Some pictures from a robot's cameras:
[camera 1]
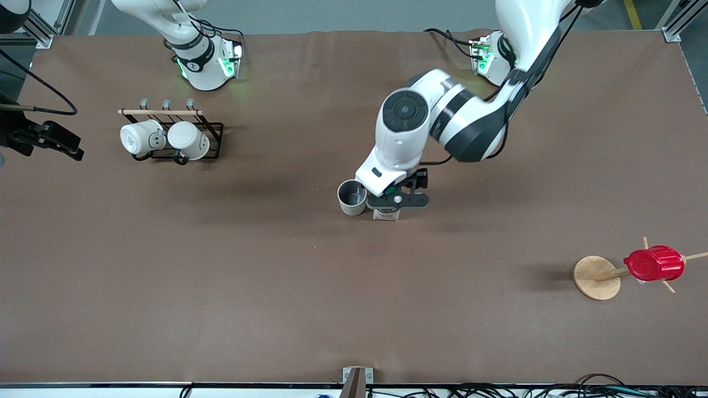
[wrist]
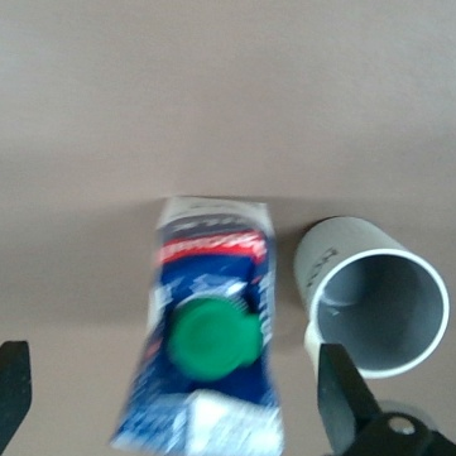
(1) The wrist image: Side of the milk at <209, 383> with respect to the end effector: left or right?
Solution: Right
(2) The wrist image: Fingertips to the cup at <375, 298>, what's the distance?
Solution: Approx. 24.6 cm
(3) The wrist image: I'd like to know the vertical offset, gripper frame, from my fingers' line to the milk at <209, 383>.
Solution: Down 1.9 cm
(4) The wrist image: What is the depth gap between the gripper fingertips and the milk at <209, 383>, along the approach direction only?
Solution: Approx. 3.0 cm
